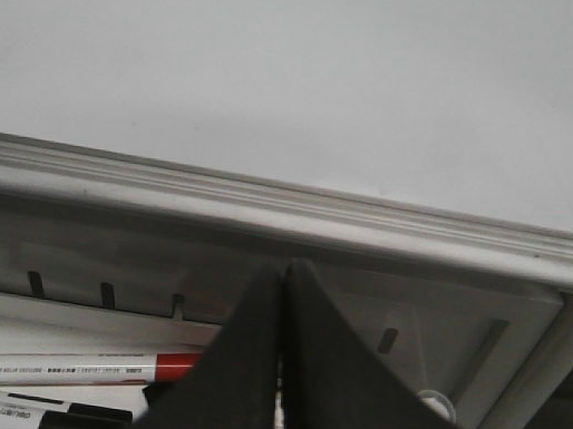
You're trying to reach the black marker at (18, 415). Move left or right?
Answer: Left, that's it.
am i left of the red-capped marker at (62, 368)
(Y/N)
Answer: N
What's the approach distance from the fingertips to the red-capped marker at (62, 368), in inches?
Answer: Around 5.2in to go.
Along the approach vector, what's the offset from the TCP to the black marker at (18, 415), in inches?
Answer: 4.3in forward.
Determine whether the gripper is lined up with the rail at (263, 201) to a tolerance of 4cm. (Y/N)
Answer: Y
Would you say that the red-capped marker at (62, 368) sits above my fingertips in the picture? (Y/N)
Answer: N.
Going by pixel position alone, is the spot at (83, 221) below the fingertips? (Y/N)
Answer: N.
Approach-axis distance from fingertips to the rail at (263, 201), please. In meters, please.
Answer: It's 0.082m.
